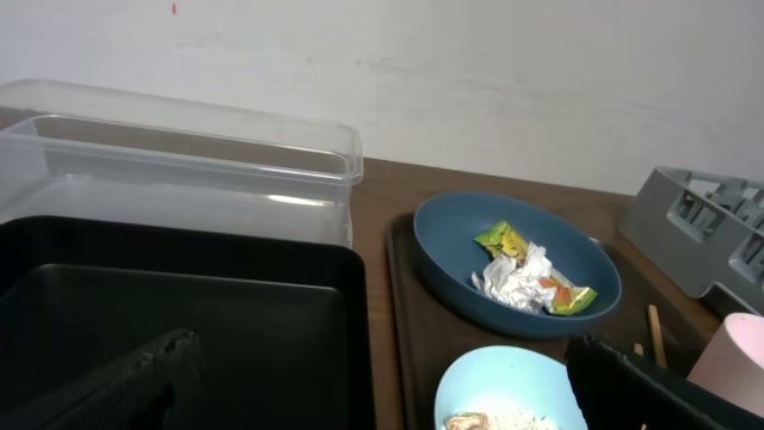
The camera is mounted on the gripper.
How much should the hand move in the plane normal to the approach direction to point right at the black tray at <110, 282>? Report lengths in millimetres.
Left by 217mm / down by 108mm.
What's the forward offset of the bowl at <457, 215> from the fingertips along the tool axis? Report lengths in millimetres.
340mm.
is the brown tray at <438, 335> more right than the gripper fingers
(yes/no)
Yes.
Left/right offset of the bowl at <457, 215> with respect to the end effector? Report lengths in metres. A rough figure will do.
Right by 0.08m.
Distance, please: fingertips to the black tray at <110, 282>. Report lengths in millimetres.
301mm.
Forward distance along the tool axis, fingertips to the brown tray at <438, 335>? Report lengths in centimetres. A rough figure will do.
18cm.
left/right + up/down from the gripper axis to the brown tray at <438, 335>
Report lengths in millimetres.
Right by 45mm / down by 158mm.
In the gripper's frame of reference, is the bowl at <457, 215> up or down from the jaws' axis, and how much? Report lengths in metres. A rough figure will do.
Down by 0.13m.
